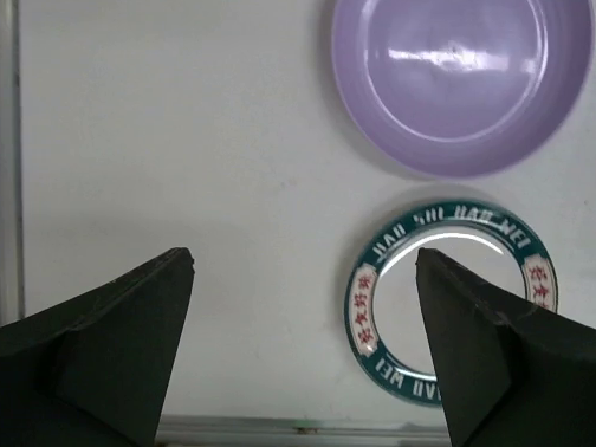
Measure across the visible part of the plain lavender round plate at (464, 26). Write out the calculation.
Actual size ≈ 19.6 cm
Opposite edges: (332, 47), (591, 47)
Size in the image = 591 - 332 = 259 px
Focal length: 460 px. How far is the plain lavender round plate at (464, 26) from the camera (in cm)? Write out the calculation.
Distance from the camera = focal length * actual size / size in the image = 460 * 19.6 / 259 = 34.8 cm
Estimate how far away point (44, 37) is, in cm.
33.2
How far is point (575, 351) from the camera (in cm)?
6.5
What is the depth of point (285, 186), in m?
0.368
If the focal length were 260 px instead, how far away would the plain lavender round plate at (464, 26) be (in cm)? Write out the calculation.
Distance from the camera = focal length * actual size / size in the image = 260 * 19.6 / 259 = 19.7 cm
